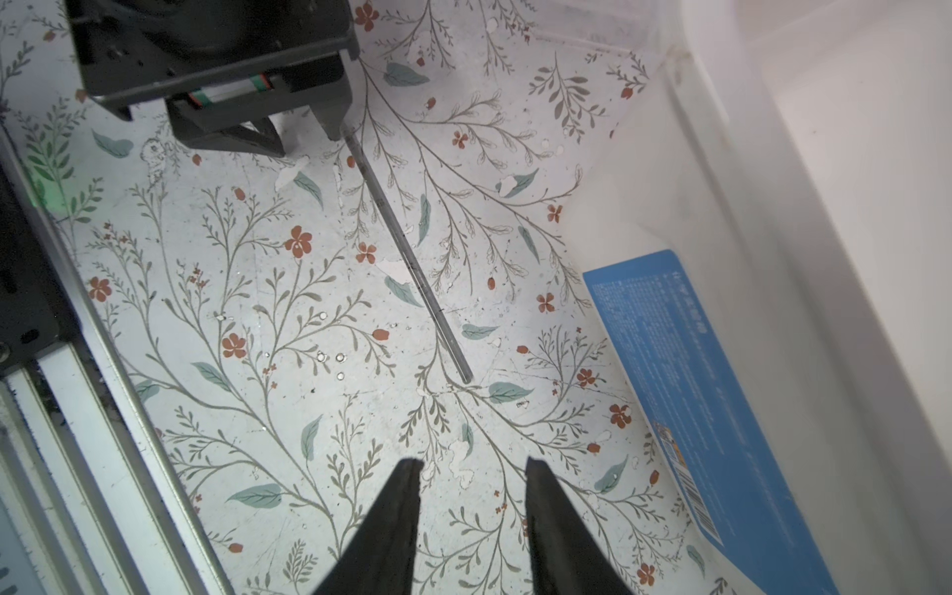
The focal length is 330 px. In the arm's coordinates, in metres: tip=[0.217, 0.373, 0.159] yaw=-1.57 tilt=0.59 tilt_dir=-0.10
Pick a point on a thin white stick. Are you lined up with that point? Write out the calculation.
Thin white stick: pixel (407, 258)
Going straight down, the gripper lands at: (456, 390)
Gap right in the picture ≈ -0.035 m
Gap up in the picture ≈ 0.087 m
Picture right, in the arm's axes = (cos(yaw), sin(yaw)) = (cos(-1.57), sin(-1.57)) = (0.001, -1.000)
Picture up, in the arm's axes = (-sin(yaw), cos(yaw)) = (1.000, 0.001)
Move = gap right * picture right + gap up * picture up = -0.035 * (0.001, -1.000) + 0.087 * (1.000, 0.001) = (0.087, 0.035) m
Goal = tip + move = (0.217, 0.373) + (0.087, 0.035) = (0.304, 0.408) m
Length of the move = sqrt(0.087^2 + 0.035^2) = 0.094 m
Lined up (within 0.02 m)? 0.094 >= 0.02, so no
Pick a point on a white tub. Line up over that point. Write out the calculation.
White tub: pixel (772, 231)
Going straight down, the gripper lands at: (456, 390)
Gap right in the picture ≈ 0.067 m
Gap up in the picture ≈ 0.060 m
Picture right, in the arm's axes = (cos(yaw), sin(yaw)) = (cos(-1.57), sin(-1.57)) = (0.001, -1.000)
Picture up, in the arm's axes = (-sin(yaw), cos(yaw)) = (1.000, 0.001)
Move = gap right * picture right + gap up * picture up = 0.067 * (0.001, -1.000) + 0.060 * (1.000, 0.001) = (0.060, -0.067) m
Goal = tip + move = (0.217, 0.373) + (0.060, -0.067) = (0.277, 0.306) m
Length of the move = sqrt(0.060^2 + (-0.067)^2) = 0.090 m
Lined up before moving (within 0.02 m)? 0.090 >= 0.02, so no
